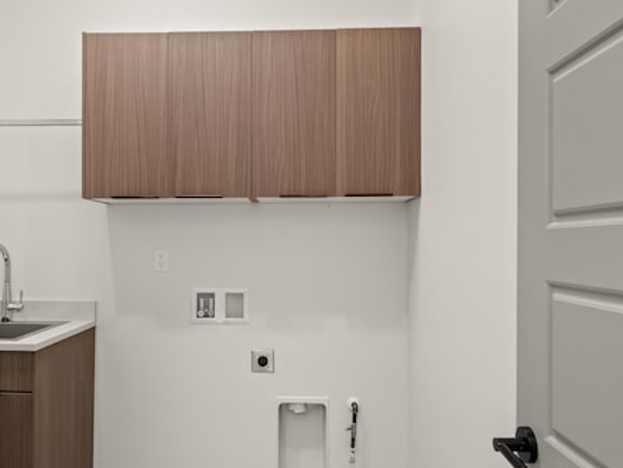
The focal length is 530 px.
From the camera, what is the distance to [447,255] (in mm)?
1990

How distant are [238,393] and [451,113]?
1.74 meters

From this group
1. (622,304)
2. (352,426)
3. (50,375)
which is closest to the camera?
(622,304)

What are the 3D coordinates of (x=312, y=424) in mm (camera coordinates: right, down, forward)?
(5, 1000, 2796)

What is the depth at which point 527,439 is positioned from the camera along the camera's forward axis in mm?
1080

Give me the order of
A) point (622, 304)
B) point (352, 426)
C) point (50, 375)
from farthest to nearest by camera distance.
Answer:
point (352, 426)
point (50, 375)
point (622, 304)

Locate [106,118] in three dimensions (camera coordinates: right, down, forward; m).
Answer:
(-0.96, -0.54, 2.45)

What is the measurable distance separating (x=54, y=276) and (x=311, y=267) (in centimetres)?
136

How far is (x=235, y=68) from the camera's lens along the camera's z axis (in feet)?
8.12

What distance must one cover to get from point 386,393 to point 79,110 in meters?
2.18

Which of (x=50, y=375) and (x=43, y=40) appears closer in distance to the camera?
(x=50, y=375)

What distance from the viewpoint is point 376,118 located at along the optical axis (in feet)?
8.19

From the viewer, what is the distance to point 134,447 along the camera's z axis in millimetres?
2720

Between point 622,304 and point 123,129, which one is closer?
point 622,304

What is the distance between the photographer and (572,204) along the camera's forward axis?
92 cm

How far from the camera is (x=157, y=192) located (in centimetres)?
246

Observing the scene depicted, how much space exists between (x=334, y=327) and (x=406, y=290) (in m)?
0.42

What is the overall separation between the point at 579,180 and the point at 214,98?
1889 mm

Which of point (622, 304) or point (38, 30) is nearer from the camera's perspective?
point (622, 304)

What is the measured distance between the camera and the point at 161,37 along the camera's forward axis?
2469mm

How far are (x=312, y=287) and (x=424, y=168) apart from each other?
84 centimetres

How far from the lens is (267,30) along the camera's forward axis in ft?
8.74

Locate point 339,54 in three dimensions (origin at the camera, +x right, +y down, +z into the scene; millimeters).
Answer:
(127, -828, 2484)
